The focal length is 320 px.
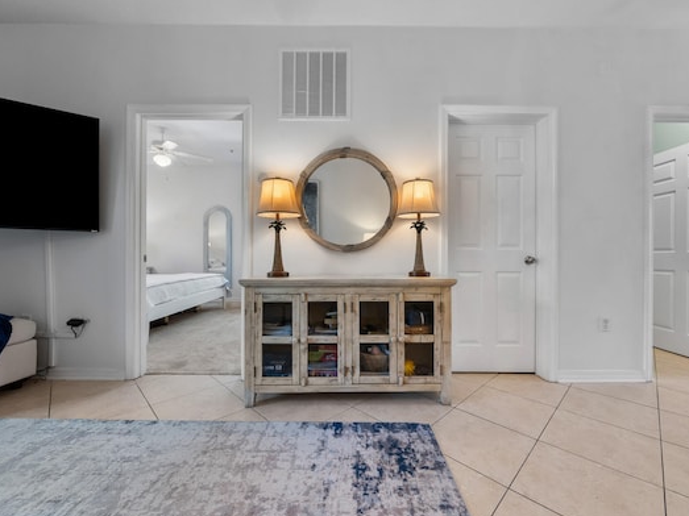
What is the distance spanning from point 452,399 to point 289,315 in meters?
1.22

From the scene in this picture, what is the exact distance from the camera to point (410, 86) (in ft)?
7.92

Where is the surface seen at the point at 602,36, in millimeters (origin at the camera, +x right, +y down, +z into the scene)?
(1966, -1689, 2378)

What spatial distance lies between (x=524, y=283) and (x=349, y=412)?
5.60 feet

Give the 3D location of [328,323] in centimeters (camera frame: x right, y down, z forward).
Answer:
(-10, 42, 204)

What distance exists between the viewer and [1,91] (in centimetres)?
245

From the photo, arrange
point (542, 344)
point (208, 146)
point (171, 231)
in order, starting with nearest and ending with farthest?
1. point (542, 344)
2. point (208, 146)
3. point (171, 231)

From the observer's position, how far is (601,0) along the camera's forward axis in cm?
211

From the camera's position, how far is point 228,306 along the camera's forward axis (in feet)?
18.3

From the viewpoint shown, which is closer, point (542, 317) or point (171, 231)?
point (542, 317)

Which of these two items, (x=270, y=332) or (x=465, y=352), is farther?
(x=465, y=352)

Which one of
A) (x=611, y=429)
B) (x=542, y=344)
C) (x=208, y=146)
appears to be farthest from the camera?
(x=208, y=146)

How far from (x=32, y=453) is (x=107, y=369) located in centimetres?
99

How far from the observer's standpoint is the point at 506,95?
7.88ft

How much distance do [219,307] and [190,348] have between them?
237 centimetres

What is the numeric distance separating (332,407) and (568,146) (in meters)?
2.55

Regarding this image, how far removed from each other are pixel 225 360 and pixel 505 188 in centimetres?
279

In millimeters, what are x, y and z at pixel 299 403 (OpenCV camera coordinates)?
(-288, 939, 2054)

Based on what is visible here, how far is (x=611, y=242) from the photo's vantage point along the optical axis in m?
2.37

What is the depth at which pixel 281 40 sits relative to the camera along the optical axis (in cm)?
242

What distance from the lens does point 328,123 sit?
2425 millimetres

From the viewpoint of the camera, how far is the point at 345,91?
7.93 ft

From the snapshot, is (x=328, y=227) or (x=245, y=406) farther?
(x=328, y=227)
